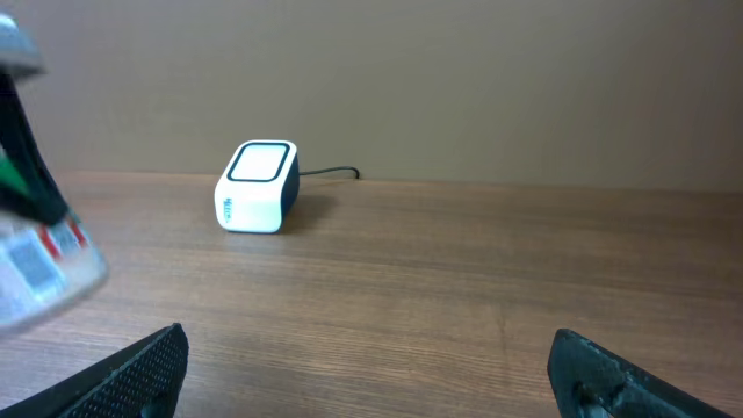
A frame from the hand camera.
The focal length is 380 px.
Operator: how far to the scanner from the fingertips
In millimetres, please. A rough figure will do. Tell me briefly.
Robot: The scanner sits 407 millimetres from the gripper's fingertips.
